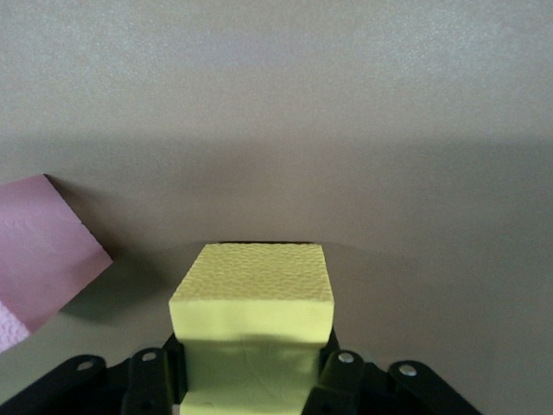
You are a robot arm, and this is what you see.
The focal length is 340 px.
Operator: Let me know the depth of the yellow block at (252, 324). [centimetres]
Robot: ~12.0 centimetres
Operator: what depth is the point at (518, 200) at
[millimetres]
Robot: ~166 millimetres
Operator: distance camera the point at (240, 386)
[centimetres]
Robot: ~12.7 centimetres
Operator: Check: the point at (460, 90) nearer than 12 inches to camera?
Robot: yes
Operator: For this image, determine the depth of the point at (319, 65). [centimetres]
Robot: ~15.0 centimetres
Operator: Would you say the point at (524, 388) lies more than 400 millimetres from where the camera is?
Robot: no
